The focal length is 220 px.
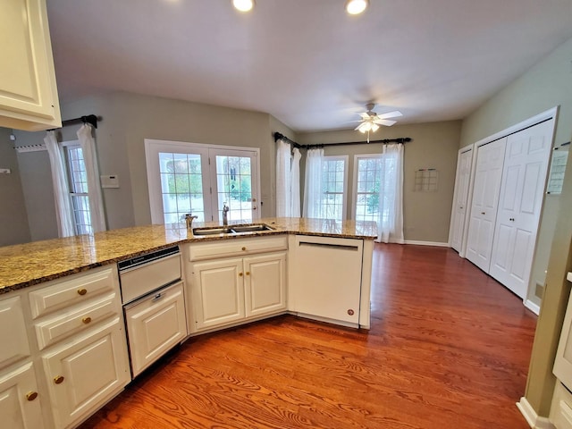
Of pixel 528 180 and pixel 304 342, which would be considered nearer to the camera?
pixel 304 342

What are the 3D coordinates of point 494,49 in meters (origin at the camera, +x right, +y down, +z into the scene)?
(1.99, -1.58, 2.11)

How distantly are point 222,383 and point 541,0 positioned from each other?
3427 mm

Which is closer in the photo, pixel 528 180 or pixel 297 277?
pixel 297 277

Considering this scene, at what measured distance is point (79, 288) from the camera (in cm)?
110

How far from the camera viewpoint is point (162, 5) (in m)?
1.57

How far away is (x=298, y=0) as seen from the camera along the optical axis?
1542 mm

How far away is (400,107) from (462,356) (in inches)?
139

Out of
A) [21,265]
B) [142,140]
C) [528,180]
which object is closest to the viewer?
[21,265]

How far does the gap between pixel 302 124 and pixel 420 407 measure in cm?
460

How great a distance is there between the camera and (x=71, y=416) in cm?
110

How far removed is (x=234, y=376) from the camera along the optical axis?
152 cm

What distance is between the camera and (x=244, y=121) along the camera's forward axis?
370 centimetres

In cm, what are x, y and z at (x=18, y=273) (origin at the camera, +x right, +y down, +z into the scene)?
(-121, 27, 100)

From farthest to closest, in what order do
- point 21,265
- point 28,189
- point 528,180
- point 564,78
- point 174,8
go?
point 28,189, point 528,180, point 564,78, point 174,8, point 21,265

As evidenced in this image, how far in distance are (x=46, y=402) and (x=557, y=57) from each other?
451cm

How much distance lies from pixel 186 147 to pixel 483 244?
4.75 metres

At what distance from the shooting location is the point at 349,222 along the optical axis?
91.3 inches

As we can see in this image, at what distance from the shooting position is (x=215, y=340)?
6.14ft

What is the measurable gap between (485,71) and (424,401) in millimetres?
3326

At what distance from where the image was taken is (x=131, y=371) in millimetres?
1382

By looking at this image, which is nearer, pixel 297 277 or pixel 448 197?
pixel 297 277

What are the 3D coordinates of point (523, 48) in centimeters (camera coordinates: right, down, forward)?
(225, -157, 209)
